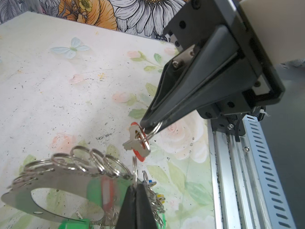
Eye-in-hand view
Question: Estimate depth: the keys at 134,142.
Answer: 11.1 cm

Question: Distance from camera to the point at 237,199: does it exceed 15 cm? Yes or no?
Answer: yes

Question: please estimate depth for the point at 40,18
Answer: 52.8 cm

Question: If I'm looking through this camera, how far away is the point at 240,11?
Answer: 11.1 cm

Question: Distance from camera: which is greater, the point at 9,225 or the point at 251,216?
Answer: the point at 251,216

